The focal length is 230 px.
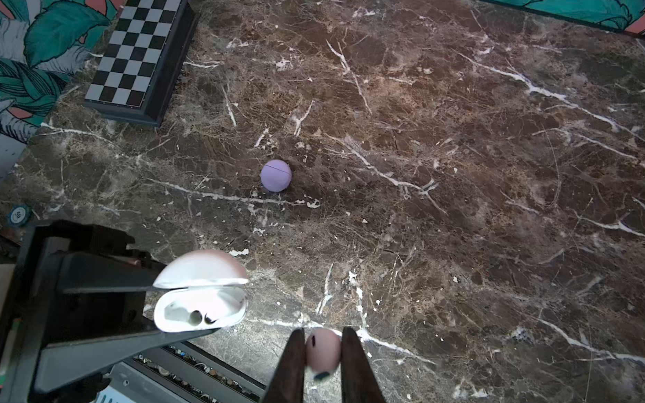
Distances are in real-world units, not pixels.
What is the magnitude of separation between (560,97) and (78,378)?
63.9cm

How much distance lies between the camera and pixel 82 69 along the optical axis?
1.538 ft

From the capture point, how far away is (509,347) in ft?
1.02

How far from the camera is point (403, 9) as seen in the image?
1.492 feet

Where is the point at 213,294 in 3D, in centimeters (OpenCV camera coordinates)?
(-6.1, 4.9, 12.9)

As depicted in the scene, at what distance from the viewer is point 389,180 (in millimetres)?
375

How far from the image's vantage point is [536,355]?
12.06 inches

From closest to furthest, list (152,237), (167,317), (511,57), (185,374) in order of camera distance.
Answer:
(167,317) < (185,374) < (152,237) < (511,57)

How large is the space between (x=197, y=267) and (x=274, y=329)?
0.25 meters

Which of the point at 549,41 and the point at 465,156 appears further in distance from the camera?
the point at 549,41

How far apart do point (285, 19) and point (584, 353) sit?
2.267 feet

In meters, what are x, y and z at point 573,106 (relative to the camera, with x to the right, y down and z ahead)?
(0.412, -0.146, 0.388)

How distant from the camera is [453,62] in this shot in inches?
16.55

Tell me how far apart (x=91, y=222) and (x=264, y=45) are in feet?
1.41

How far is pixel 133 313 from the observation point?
0.17 m

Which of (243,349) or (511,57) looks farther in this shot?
(511,57)

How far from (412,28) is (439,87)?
12.7cm

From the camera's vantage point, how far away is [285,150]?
39.9 cm

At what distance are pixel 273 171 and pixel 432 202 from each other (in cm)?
25.3

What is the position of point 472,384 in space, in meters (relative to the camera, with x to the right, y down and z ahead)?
(0.197, 0.226, 0.303)

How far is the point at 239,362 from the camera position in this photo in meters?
0.33

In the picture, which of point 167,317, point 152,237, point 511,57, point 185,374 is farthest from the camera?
point 511,57
